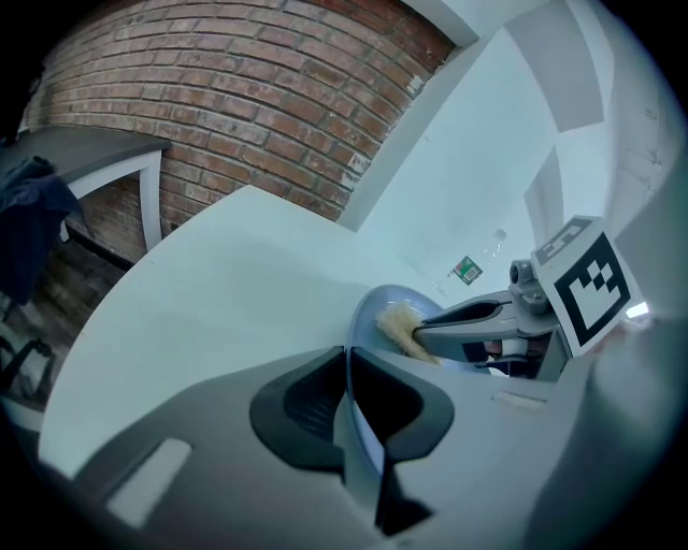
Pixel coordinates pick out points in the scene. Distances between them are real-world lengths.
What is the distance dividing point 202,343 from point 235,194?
0.802 ft

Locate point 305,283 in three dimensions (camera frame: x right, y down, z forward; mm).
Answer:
(-45, 14, 177)

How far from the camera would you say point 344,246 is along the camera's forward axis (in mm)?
295

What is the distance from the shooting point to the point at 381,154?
1.318 ft

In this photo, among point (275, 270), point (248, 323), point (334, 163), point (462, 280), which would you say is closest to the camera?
point (248, 323)

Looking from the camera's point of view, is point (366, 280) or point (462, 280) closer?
point (366, 280)

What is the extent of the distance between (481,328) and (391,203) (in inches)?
12.23

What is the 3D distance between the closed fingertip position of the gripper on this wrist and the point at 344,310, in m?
0.069

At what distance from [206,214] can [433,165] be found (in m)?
0.419

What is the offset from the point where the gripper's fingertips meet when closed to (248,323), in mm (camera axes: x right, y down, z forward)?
(-82, -12, 0)

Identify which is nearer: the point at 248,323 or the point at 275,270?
the point at 248,323

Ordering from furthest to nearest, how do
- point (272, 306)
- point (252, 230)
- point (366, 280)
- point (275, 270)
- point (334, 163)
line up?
1. point (334, 163)
2. point (366, 280)
3. point (252, 230)
4. point (275, 270)
5. point (272, 306)

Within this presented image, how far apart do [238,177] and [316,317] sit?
51.0 cm

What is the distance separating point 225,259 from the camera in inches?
5.36

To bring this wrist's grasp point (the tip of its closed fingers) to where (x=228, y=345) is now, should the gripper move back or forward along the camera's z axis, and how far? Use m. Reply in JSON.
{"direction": "back", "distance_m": 0.019}

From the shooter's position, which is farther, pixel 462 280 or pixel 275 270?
pixel 462 280

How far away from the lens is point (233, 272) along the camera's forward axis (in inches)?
5.25

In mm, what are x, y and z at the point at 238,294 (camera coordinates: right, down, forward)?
(-91, 21, 121)

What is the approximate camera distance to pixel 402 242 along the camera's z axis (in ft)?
1.353

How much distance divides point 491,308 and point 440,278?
0.354m

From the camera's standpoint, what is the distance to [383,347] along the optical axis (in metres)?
0.155

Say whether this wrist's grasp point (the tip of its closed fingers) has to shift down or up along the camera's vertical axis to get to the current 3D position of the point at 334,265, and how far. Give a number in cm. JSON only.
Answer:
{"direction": "up", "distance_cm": 6.0}

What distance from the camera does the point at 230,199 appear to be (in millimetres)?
209

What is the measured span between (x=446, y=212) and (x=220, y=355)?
1.604 ft

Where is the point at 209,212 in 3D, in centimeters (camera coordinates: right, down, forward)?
(-17.6, -7.5, 16.5)

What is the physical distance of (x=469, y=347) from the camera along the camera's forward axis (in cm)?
10.9

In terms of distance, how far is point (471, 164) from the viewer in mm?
287
